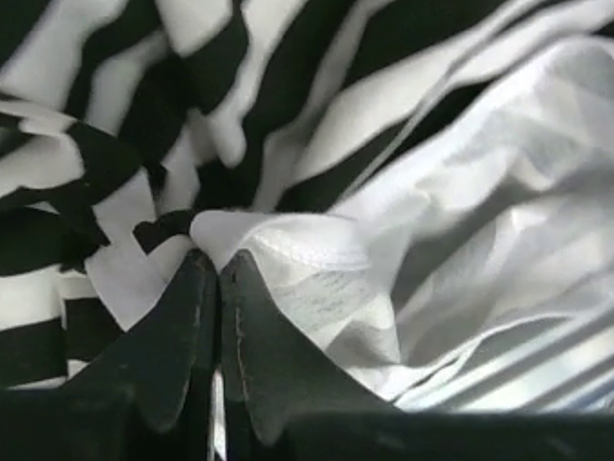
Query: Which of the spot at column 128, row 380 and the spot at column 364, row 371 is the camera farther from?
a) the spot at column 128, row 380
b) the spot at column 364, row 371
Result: b
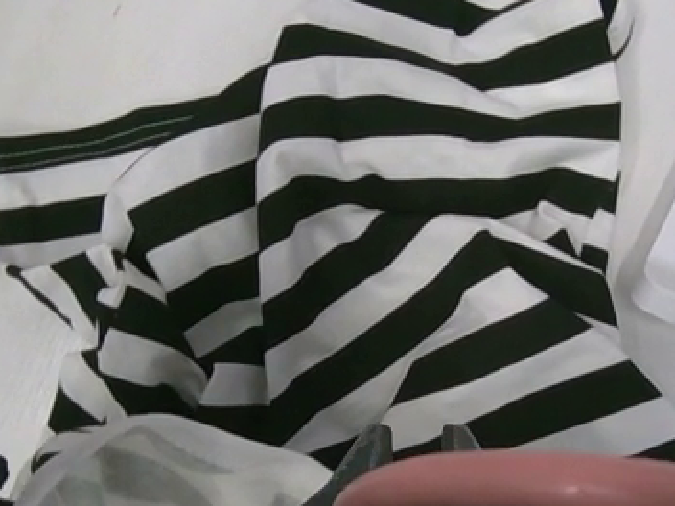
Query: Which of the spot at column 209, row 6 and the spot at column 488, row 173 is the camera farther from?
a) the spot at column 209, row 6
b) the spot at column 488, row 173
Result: a
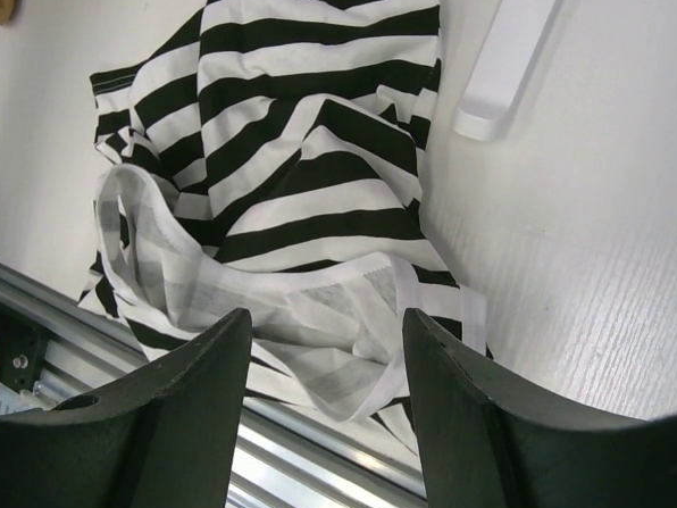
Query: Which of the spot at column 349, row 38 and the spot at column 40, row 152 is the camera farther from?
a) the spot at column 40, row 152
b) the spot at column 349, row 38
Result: a
